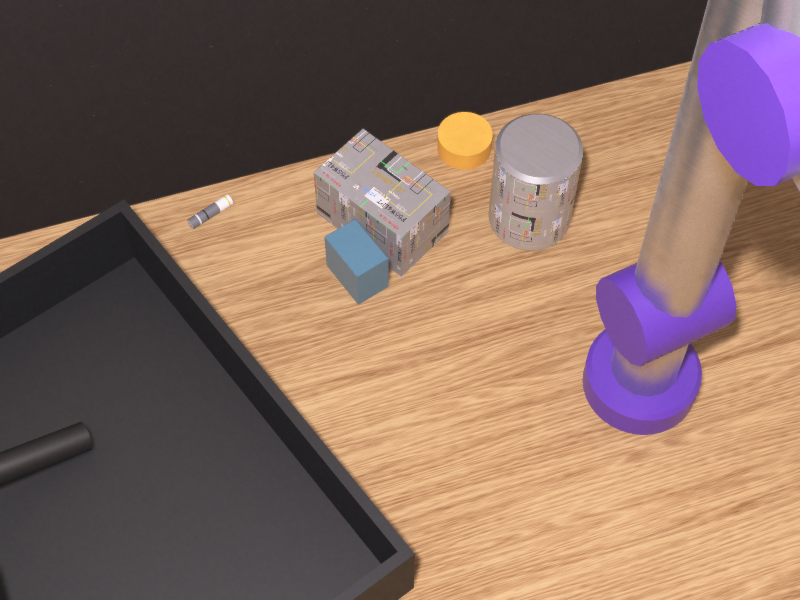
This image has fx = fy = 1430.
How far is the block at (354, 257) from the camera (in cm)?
127.7
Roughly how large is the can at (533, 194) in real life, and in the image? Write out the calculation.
Real span ≈ 12.5 cm
Endpoints: (528, 250), (542, 114)
Span in pixels = √((542 − 528)² + (250 − 114)²) = 137 px
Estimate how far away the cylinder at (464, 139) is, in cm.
138.0
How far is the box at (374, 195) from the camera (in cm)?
126.2
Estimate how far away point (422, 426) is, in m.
1.188
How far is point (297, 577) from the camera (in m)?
1.118
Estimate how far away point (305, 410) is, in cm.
119.5
